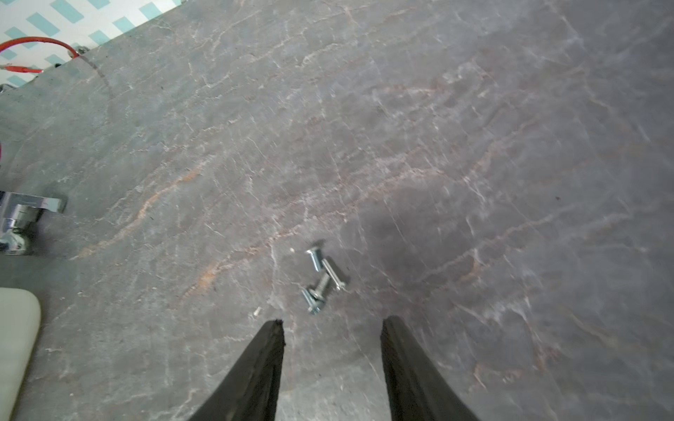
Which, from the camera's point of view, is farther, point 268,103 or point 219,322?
point 268,103

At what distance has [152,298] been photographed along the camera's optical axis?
203 mm

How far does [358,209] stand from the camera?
0.564ft

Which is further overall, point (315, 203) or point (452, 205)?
point (315, 203)

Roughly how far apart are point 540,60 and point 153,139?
0.370m

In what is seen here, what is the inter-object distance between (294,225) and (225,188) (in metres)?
0.081

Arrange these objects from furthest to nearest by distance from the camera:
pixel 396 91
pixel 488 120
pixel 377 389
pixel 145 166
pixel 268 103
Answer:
pixel 145 166, pixel 268 103, pixel 396 91, pixel 488 120, pixel 377 389

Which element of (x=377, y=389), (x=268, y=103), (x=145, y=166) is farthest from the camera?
(x=145, y=166)

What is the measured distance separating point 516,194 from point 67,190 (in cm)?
47.1

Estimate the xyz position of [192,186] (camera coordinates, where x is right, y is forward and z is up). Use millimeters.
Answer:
(-137, 231, 16)

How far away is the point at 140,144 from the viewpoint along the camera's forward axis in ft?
0.911

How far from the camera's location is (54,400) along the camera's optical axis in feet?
0.659

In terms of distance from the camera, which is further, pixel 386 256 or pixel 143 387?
pixel 143 387

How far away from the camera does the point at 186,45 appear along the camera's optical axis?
31.6 centimetres

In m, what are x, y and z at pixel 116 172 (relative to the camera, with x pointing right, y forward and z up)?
(-0.253, 0.276, 0.034)

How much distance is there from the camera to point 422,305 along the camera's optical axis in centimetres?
14.2

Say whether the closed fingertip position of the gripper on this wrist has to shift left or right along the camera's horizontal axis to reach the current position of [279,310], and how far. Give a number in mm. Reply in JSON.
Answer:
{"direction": "left", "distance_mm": 38}

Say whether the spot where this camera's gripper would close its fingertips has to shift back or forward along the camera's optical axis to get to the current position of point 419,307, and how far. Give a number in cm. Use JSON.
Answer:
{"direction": "forward", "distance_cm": 4.7}

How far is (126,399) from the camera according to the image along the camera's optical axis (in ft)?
0.593

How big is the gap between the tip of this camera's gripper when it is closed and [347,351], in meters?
0.062

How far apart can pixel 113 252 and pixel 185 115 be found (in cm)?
15.2

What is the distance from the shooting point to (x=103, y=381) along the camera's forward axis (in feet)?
0.631

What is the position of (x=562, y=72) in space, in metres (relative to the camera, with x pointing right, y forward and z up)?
(0.156, 0.159, 0.082)

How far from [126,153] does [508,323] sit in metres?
0.390

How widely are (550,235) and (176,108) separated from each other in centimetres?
36.2

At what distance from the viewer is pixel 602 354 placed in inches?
4.46

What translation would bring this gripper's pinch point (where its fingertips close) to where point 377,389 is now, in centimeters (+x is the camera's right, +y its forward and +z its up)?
(2.6, 4.0, -4.9)
